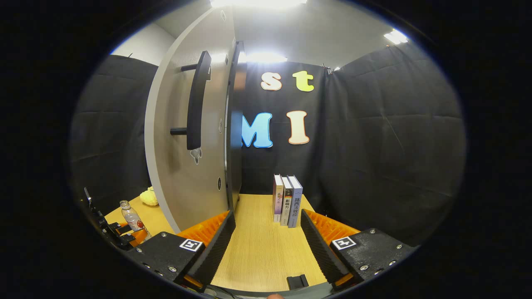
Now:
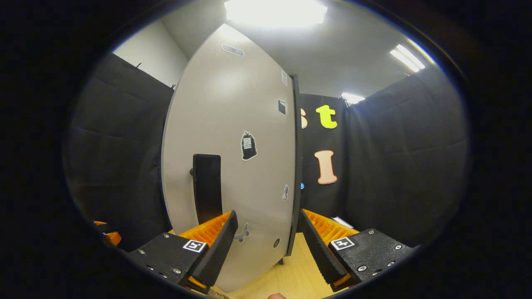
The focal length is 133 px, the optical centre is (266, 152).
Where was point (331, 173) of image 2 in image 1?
[303, 133]
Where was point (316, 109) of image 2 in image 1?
[293, 74]
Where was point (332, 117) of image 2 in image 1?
[309, 82]
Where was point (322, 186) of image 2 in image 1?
[293, 146]
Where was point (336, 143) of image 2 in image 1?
[311, 106]
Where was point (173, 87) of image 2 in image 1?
[158, 65]
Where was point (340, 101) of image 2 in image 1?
[320, 69]
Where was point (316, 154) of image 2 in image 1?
[288, 114]
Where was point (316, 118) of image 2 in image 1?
[291, 82]
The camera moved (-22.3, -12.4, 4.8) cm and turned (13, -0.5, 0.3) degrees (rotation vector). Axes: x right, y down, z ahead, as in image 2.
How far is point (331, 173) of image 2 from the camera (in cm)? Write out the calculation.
Same point in image 1: (303, 133)
Lens distortion: too large to triangulate
Depth: about 97.1 cm
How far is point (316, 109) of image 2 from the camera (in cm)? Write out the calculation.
Same point in image 1: (293, 74)
Lens distortion: too large to triangulate
Depth: about 116.7 cm
